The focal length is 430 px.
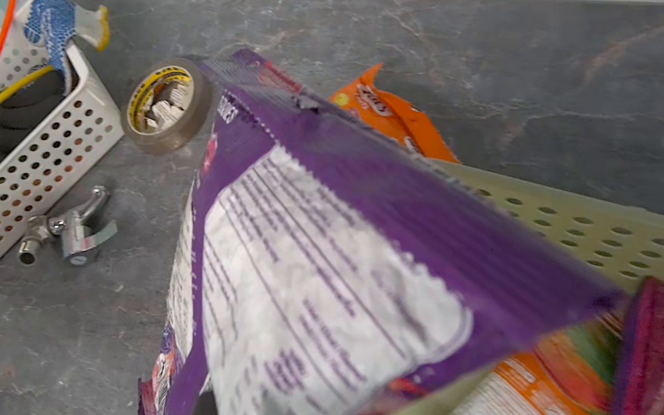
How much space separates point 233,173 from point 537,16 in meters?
0.352

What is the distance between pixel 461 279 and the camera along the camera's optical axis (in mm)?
67

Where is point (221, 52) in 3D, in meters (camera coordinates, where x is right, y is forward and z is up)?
(-0.123, 0.449, 0.158)

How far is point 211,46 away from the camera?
459mm

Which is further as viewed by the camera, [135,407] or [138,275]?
[138,275]

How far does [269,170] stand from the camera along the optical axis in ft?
0.310

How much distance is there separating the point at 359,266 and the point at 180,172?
368mm

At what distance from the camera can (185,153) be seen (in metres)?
0.412

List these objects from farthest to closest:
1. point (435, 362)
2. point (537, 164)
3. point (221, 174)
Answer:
point (537, 164) → point (221, 174) → point (435, 362)

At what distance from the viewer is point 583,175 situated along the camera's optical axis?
1.056 ft

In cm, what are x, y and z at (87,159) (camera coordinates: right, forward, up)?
(-26.5, 42.4, 4.8)

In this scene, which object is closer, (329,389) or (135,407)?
(329,389)

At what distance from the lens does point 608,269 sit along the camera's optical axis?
0.277 metres

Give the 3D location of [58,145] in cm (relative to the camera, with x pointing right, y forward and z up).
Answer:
(-27.7, 38.8, 5.8)

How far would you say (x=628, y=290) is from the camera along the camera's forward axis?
290 millimetres

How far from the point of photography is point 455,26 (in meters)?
0.387

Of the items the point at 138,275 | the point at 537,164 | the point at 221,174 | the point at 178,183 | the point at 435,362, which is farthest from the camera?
the point at 178,183

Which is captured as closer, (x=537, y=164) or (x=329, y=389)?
(x=329, y=389)

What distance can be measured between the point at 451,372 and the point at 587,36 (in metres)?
0.361

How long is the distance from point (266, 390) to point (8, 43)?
1.872 feet

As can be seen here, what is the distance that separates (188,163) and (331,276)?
36.5cm

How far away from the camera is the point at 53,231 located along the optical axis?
0.393 metres
